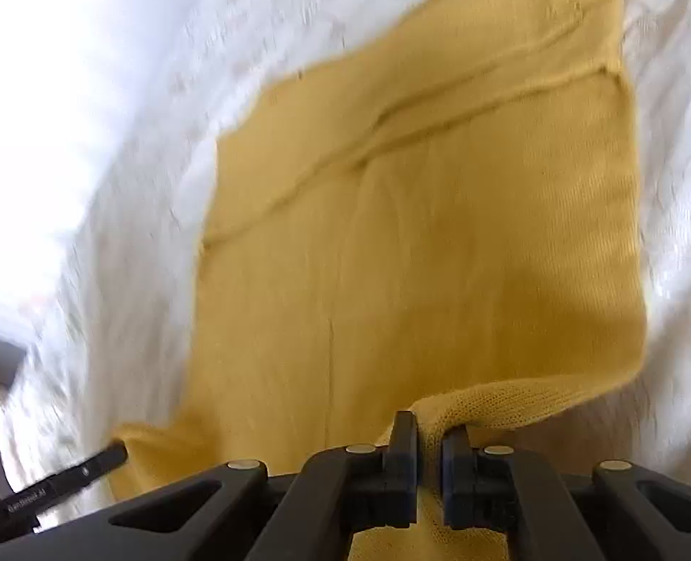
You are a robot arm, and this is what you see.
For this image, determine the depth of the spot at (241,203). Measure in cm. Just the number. 48.9
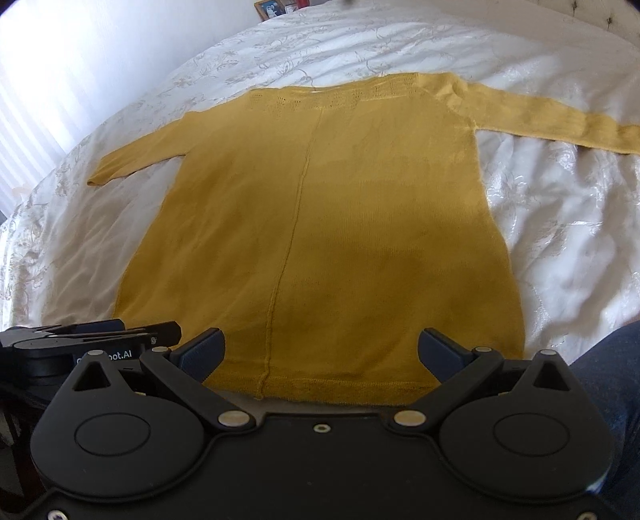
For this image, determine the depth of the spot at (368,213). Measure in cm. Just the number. 26.1
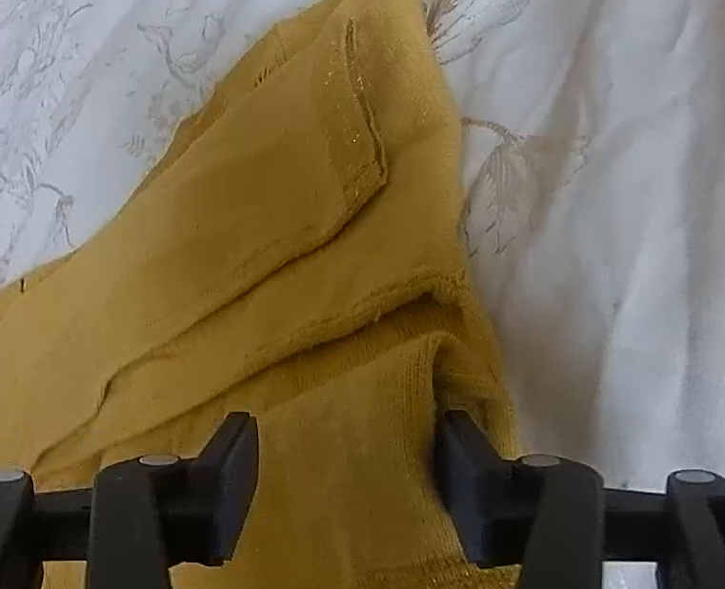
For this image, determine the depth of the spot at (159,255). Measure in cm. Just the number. 29.5
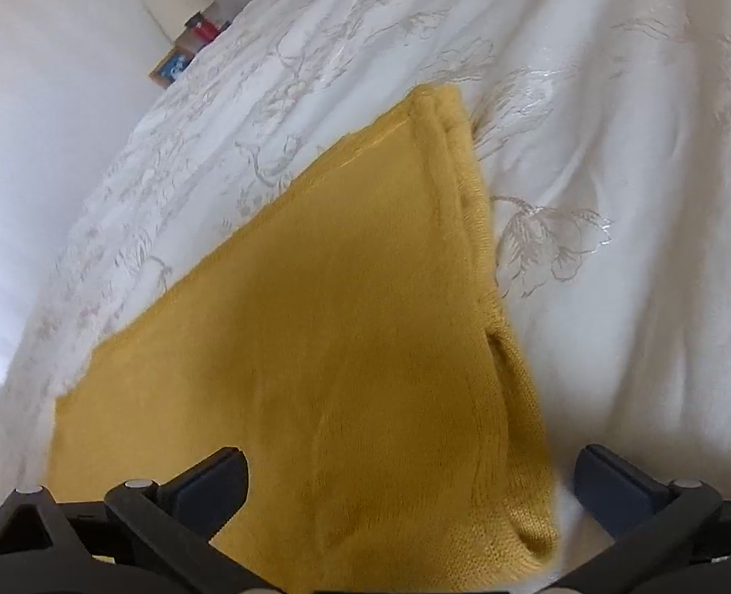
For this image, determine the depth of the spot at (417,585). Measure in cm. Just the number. 11.8
